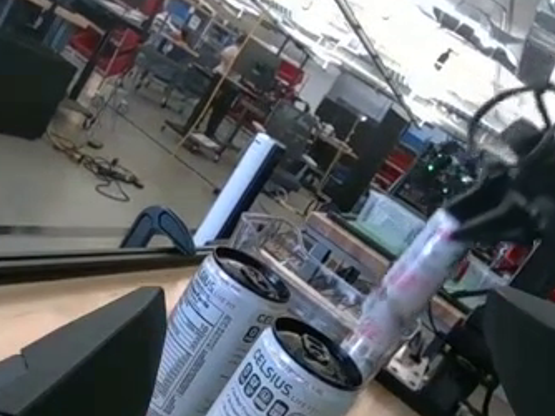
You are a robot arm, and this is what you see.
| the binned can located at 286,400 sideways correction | 1.0 centimetres to the left. |
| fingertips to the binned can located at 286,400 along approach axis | 11.3 centimetres. |
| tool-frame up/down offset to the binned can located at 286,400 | 11.1 centimetres down. |
